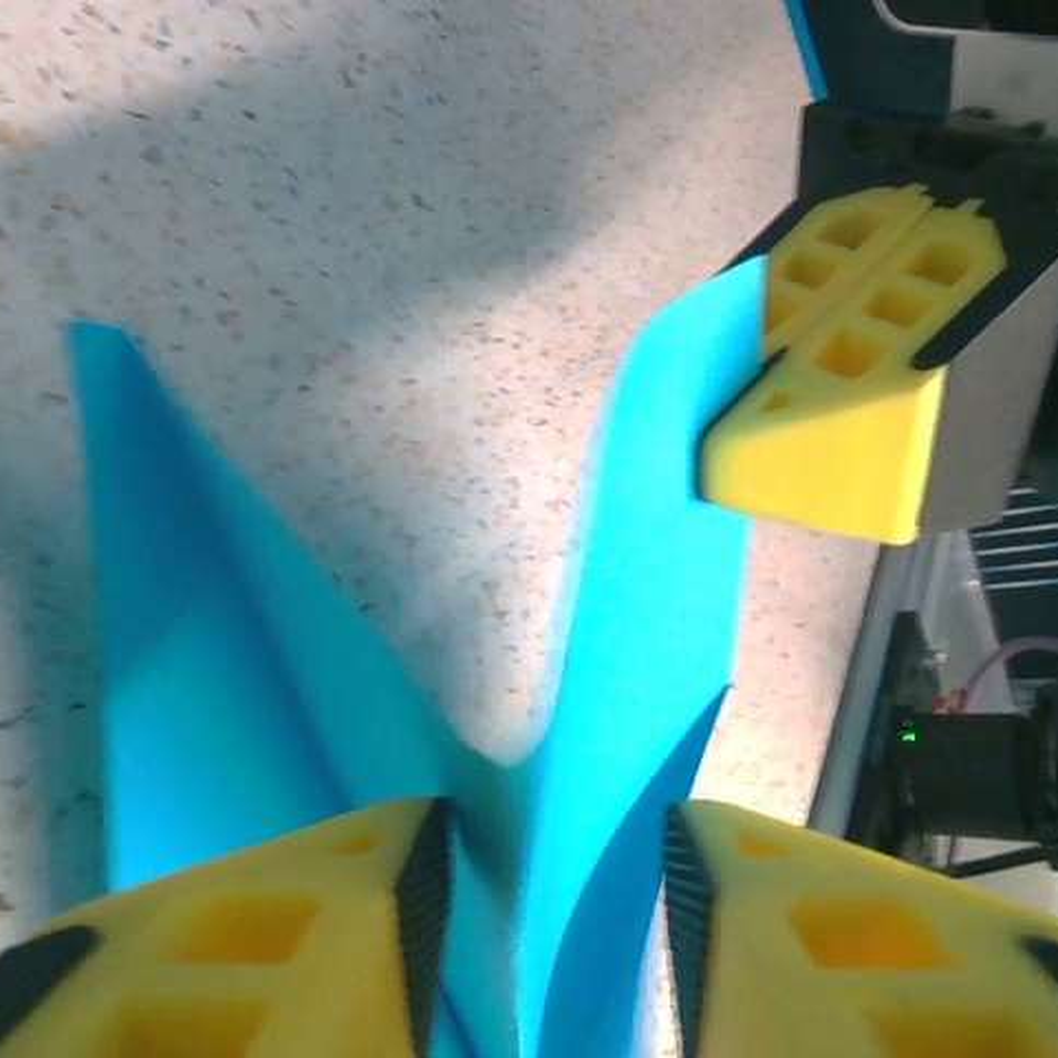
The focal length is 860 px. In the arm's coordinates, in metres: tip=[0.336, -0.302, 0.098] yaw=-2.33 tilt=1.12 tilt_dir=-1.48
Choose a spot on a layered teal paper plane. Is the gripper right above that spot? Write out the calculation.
Layered teal paper plane: pixel (263, 715)
Where the gripper would land: (167, 814)
Offset right in the picture ~ 0.013 m
Offset up in the picture ~ 0.017 m
Picture right, in the arm's axes = (cos(yaw), sin(yaw)) = (cos(-2.33), sin(-2.33)) = (-0.688, -0.725)
Picture up, in the arm's axes = (-sin(yaw), cos(yaw)) = (0.725, -0.688)
Move = offset right * picture right + offset up * picture up = 0.013 * (-0.688, -0.725) + 0.017 * (0.725, -0.688) = (0.003, -0.021) m
Goal = tip + move = (0.336, -0.302) + (0.003, -0.021) = (0.339, -0.323) m
Distance to move = sqrt(0.003**2 + (-0.021)**2) = 0.021 m
Lined up (within 0.02 m)? 0.021 >= 0.02, so no
